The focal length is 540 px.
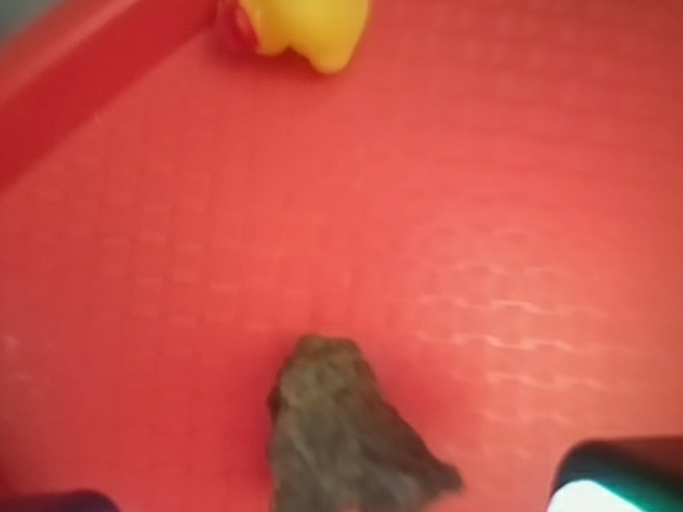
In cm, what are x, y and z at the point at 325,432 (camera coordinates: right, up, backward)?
(-0.3, -3.0, -9.0)

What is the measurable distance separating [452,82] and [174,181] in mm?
69

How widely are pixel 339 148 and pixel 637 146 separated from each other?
7.4cm

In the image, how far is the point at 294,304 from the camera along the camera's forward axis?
0.122 meters

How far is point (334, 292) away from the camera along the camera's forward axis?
4.83 inches

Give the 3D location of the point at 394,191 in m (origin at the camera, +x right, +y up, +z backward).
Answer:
(0.012, 0.015, -0.127)

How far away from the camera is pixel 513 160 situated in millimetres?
129

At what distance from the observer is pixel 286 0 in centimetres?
11.5

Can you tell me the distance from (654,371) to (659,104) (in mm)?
67

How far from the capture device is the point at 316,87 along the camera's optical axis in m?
0.129

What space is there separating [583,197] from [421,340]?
53mm

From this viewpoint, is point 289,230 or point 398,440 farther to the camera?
point 289,230

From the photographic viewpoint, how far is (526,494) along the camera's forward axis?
0.391ft

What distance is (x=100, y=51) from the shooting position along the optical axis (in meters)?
0.116

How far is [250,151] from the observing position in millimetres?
126

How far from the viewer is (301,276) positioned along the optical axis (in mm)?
123

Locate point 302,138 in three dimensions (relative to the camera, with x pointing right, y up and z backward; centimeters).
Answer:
(-0.9, 2.7, -12.7)

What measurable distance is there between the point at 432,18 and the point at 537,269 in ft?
0.213

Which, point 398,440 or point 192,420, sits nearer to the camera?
point 398,440

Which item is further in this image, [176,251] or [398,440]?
[176,251]

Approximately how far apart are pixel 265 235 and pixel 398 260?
0.031 m
